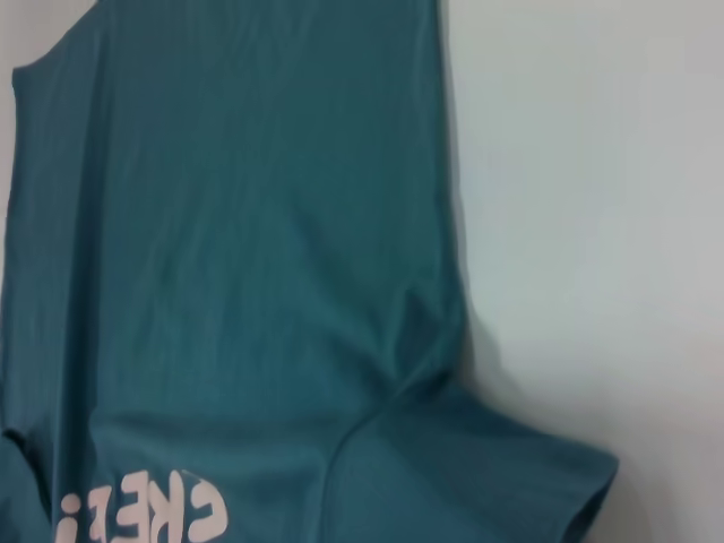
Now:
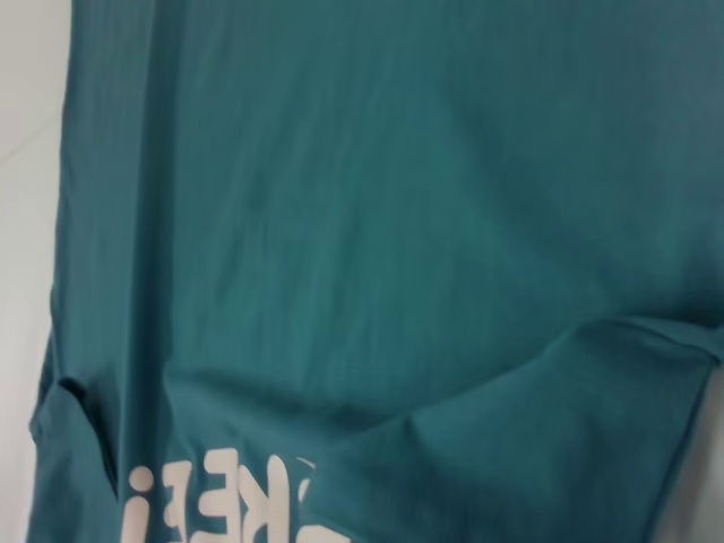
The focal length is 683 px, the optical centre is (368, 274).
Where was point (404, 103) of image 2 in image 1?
[266, 211]
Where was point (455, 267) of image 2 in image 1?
[295, 323]
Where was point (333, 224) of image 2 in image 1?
[218, 296]
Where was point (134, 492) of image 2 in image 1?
[64, 514]
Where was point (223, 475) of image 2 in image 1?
[136, 492]
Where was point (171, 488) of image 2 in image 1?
[95, 508]
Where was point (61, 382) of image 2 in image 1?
[5, 433]
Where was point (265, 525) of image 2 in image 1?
[166, 523]
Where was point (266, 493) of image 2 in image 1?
[168, 499]
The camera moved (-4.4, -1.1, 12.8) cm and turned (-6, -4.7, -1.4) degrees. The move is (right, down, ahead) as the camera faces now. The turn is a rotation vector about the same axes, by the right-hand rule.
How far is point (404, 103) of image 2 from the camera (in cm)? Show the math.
Same point in image 1: (266, 211)
Lens distortion: small
With the camera's turn undone = (266, 211) rotated by (6, 4.7, 1.4) degrees = (324, 137)
Disparity in x = 324 − 404 = -80 px
Pixels from centre = 324 − 368 = -44 px
Depth = (focal length × move right − pixels from centre × move ahead) / disparity = (683 × (-4.4) − (-44) × 12.8) / (-80) = (-3005.2 − (-563.2)) / (-80) = -2442 / (-80) = 30.5 cm
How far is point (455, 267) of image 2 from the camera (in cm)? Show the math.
Same point in image 1: (295, 323)
Lens distortion: small
With the camera's turn undone = (295, 323) rotated by (6, 4.7, 1.4) degrees = (351, 250)
Disparity in x = 351 − 455 = -104 px
Pixels from centre = 351 − 368 = -17 px
Depth = (focal length × move right − pixels from centre × move ahead) / disparity = (683 × (-4.4) − (-17) × 12.8) / (-104) = (-3005.2 − (-217.6)) / (-104) = -2787.6 / (-104) = 26.8 cm
